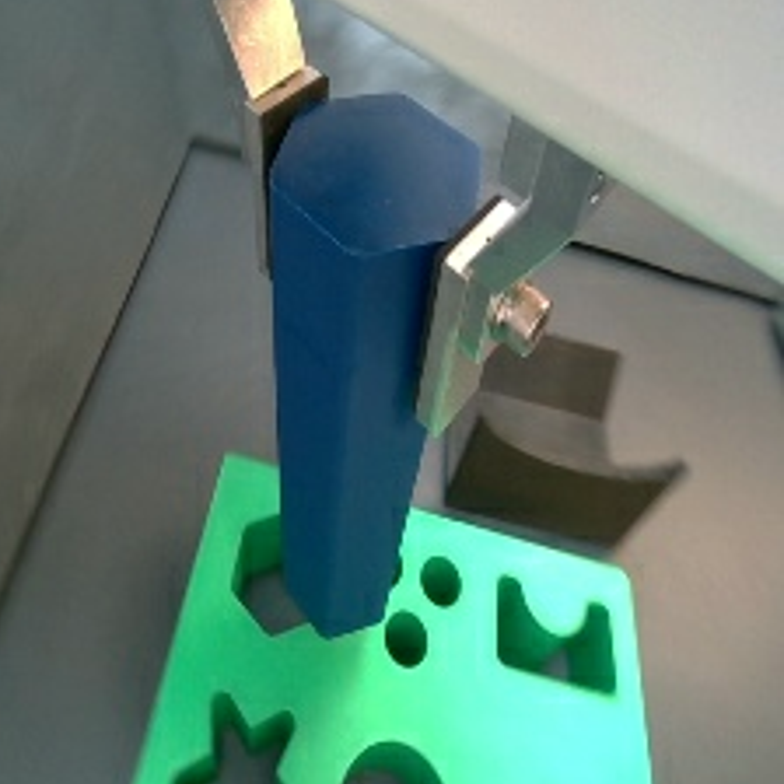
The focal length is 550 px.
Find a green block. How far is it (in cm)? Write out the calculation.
Location: (498, 680)
Edge pixels: (169, 665), (635, 665)
Span in the image = 635 - 169 = 466 px
Real span ≈ 23.4 cm
Depth = focal length × real span / span in the image = 550 × 23.4 / 466 = 27.6 cm
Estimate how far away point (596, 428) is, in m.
0.407
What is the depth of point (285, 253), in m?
0.135
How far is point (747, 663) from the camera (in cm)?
34.1
